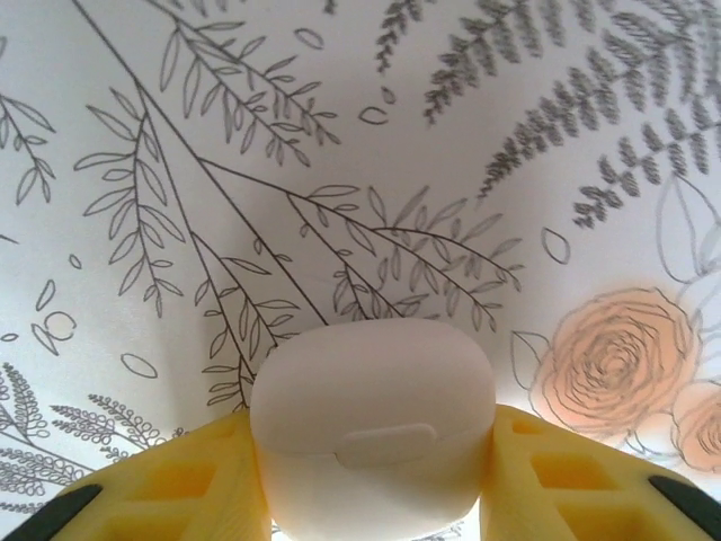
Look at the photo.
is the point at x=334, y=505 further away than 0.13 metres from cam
no
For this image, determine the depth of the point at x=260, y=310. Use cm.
8.9 centimetres
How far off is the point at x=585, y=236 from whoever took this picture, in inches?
3.6 inches
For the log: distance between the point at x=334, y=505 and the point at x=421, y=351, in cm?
3.0 centimetres
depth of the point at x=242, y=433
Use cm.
7.7 centimetres
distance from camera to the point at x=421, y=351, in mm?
74 millimetres
